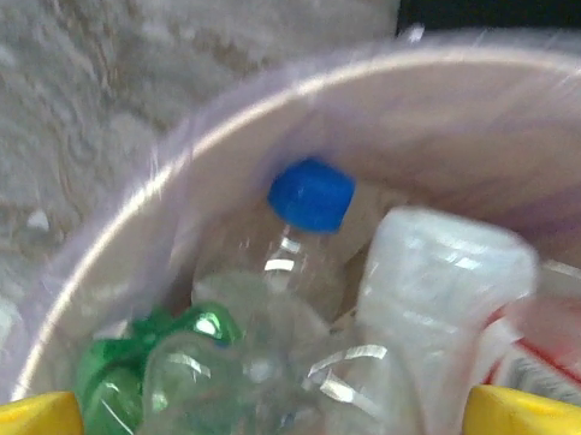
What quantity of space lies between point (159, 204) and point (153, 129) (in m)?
0.340

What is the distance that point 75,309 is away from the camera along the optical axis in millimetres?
128

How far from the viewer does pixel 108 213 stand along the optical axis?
130mm

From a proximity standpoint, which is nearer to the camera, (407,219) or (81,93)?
(407,219)

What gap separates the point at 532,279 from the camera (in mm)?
150

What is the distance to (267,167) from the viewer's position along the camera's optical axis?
164mm

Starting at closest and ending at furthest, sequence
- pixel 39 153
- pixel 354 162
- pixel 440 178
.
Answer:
pixel 354 162
pixel 440 178
pixel 39 153

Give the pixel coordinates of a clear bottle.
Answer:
(279, 428)

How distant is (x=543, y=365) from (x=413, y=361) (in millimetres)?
44

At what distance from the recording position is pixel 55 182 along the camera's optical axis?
43.8 centimetres

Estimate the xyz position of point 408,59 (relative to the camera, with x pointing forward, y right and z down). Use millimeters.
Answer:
(145, 35, -48)

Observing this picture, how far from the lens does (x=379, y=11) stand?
48.7cm

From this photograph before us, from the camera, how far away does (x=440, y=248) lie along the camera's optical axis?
0.151 meters

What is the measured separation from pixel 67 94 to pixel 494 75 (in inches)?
16.77

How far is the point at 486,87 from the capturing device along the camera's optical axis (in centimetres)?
15.4

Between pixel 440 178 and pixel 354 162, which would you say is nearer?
pixel 354 162

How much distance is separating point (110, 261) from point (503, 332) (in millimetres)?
110

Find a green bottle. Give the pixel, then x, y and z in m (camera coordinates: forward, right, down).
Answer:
[112, 392], at (0.138, -0.054, 0.053)

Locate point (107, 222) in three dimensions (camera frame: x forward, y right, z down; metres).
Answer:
(0.129, -0.051, 0.002)
